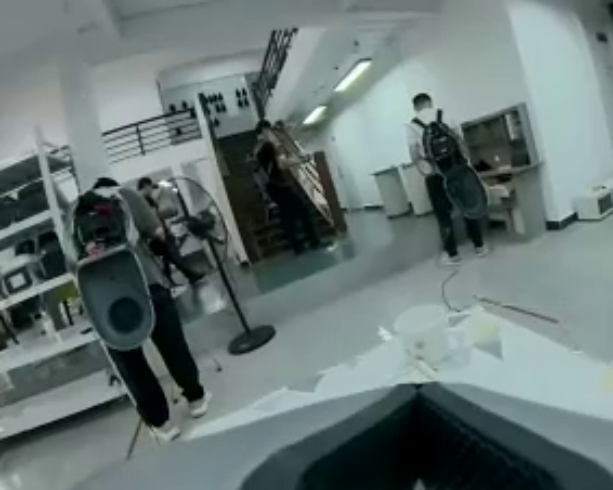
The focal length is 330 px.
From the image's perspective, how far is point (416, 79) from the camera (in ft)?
12.590

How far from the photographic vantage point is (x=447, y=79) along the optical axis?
3.317 metres

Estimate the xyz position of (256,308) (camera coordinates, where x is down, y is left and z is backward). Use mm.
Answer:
(572, 456, -3039)

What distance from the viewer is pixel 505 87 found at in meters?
2.585

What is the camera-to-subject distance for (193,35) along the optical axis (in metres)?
2.582

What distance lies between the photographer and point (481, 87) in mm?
2878

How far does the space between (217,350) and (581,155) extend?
408.2cm

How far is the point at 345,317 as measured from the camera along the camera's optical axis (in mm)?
2658

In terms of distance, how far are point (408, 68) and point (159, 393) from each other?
4.399 m

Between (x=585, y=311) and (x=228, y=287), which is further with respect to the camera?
(x=228, y=287)

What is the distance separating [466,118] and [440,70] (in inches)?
27.90

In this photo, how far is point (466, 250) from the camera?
3024mm

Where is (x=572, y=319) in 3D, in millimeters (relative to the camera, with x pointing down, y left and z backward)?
(442, -1395, -1359)

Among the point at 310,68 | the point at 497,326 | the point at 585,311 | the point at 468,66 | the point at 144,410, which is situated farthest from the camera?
the point at 310,68

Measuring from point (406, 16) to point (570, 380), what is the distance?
3.928m

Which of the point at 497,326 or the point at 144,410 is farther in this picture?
the point at 144,410

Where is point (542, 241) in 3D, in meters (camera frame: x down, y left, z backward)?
(-0.005, -2.126, -2.466)

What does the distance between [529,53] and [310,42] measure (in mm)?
2563

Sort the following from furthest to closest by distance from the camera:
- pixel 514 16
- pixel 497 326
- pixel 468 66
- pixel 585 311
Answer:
pixel 468 66, pixel 514 16, pixel 585 311, pixel 497 326

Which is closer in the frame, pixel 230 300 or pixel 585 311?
pixel 585 311

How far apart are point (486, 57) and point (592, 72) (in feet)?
4.856

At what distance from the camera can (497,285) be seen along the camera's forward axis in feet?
6.954

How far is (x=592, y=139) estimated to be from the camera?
2589 millimetres
